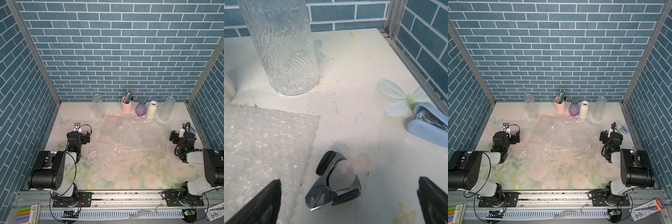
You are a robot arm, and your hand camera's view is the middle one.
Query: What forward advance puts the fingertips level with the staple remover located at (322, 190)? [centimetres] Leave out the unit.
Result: 2.8
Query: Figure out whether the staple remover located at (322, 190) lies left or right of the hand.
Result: left
